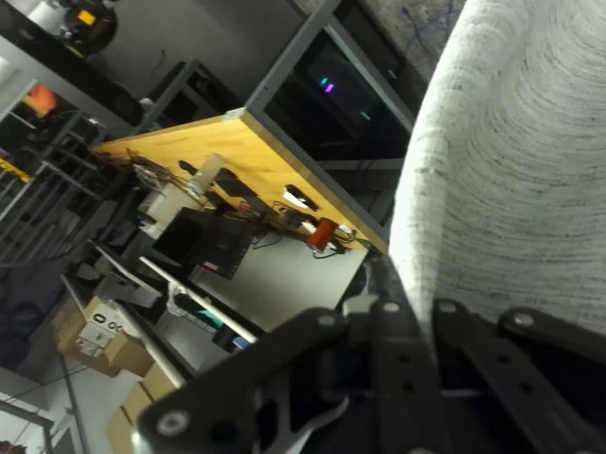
quick q: the surface at 198,53 under 520 cm from the cam? Yes or no? -> yes
What's the additional depth of the surface at 346,115 compared with the surface at 394,322? Measure in centimetres. Just the number. -> 246
what is distance of the surface at 347,316 to the camera
Measure in centimetres. Just the number. -> 13
How far away does the surface at 331,335 sit from the point where this was shot? Measure in centimetres. Just the number. -> 12
How far would I have to move to get from the surface at 346,115 to the surface at 394,322 in a straight line? Measure in centimetres. Just the number. -> 255
How far into the scene is the surface at 54,199, counting from the camera? Measure in centimetres. Just the number. -> 358
Could you check if the surface at 5,355 is closer to the camera than 900 cm? Yes or no? -> yes
